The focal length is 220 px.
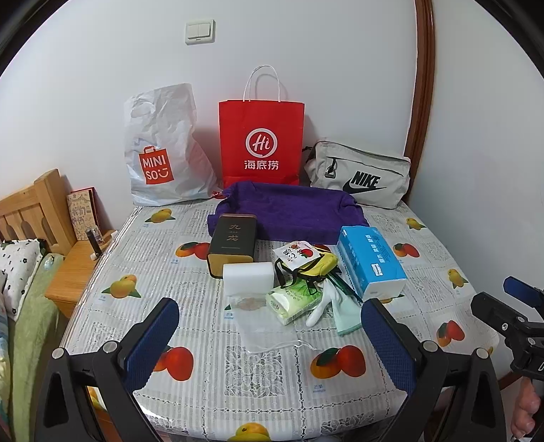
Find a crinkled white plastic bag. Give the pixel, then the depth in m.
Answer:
[161, 147], 0.456 m

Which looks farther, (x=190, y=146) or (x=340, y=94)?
(x=340, y=94)

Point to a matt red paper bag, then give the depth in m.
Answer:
(262,140), 0.566 m

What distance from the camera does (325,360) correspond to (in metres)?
0.255

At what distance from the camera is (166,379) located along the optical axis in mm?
211

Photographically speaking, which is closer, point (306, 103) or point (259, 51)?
point (259, 51)

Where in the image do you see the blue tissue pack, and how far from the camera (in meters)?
[370,261], 0.351 meters

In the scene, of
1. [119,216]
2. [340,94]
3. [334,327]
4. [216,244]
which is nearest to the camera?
[334,327]

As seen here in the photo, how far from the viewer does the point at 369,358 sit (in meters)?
0.252

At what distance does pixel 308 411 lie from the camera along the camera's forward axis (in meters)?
0.192

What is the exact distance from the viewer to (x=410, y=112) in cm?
66.9

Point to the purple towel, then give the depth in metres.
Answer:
[288, 211], 0.572 metres

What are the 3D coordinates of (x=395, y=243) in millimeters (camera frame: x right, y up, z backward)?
(311, -52, -486)

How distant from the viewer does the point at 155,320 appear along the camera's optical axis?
79mm

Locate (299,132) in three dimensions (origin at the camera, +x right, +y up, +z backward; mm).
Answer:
(74, 243, -559)

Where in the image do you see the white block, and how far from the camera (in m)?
(249,276), 0.329 m

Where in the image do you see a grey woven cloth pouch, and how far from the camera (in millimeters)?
[360,175], 607 millimeters

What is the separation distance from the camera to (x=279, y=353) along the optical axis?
0.264m

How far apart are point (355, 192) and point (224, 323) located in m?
0.518

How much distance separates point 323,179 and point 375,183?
0.165m

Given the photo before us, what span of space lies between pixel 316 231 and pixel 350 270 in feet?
0.373

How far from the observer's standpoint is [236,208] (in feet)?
1.853

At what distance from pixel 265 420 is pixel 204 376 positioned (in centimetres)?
10.1
